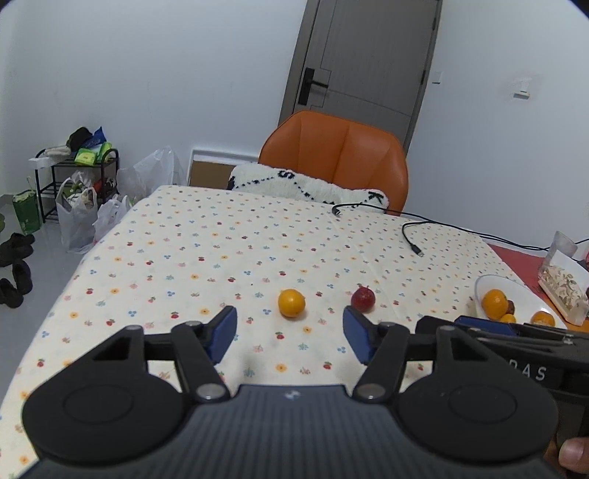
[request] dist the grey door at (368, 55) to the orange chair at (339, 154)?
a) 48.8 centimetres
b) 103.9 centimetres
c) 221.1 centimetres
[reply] b
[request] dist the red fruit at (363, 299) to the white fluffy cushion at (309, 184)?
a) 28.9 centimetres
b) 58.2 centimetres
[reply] b
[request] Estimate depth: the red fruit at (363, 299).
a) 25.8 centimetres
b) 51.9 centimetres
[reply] a
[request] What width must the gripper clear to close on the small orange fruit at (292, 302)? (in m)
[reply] 0.024 metres
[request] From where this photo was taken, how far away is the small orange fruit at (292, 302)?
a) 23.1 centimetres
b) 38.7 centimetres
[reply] a
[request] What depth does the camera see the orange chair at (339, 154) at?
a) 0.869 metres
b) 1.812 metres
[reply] a
